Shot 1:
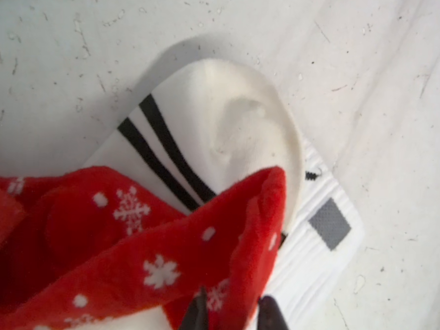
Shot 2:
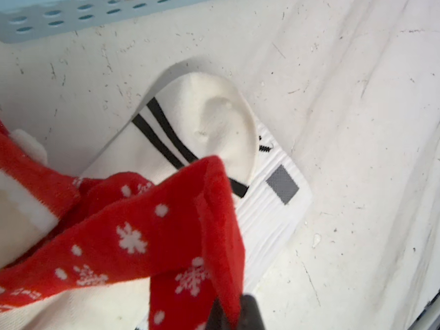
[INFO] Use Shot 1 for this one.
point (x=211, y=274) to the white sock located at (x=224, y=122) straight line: 60 millimeters
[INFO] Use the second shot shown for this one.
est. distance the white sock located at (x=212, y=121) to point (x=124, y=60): 66 millimeters
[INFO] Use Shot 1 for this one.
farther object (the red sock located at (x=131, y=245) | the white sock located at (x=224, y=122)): the white sock
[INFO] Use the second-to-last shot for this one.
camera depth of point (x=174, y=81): 137 millimeters
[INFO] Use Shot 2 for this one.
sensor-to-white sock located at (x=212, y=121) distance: 200 millimeters
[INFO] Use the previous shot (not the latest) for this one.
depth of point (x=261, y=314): 89 millimeters
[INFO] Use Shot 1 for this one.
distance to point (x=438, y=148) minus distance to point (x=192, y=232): 112 millimeters
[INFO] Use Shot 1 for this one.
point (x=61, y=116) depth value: 137 millimeters
